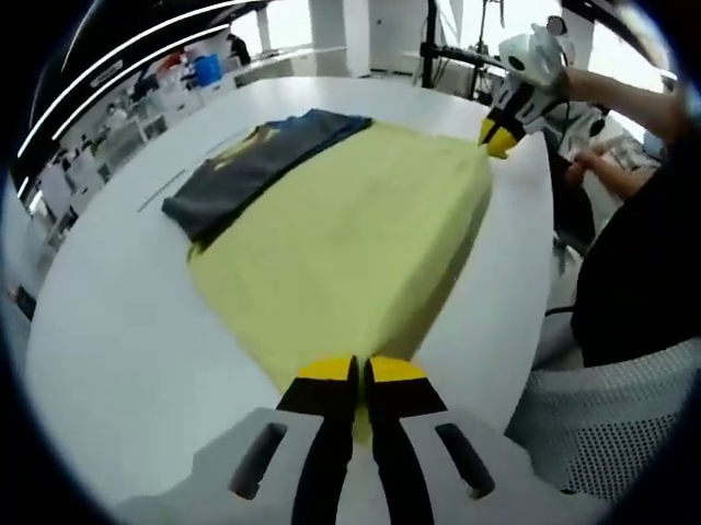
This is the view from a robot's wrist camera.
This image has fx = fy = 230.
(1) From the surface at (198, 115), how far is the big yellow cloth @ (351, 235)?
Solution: 87.2 centimetres.
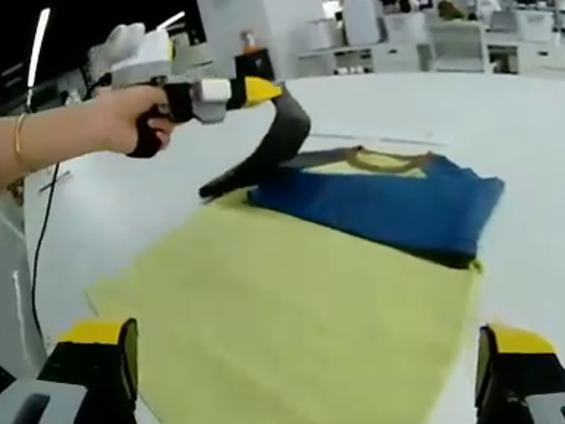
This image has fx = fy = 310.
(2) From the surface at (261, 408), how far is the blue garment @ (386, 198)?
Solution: 25.4 centimetres.
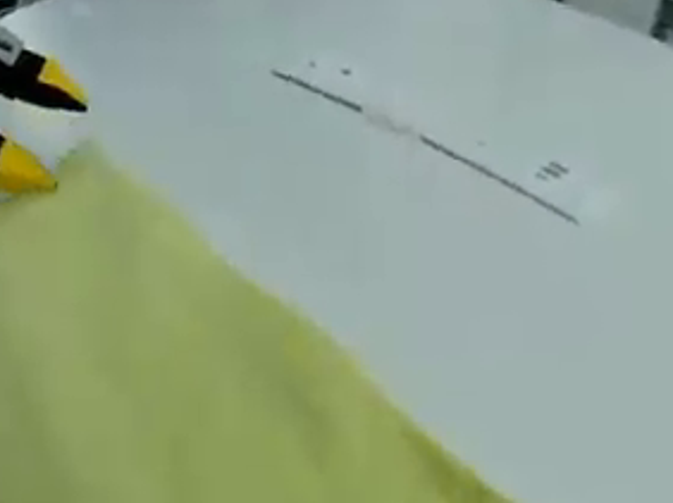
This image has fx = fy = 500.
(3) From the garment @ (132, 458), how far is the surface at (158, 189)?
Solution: 16.3 centimetres.
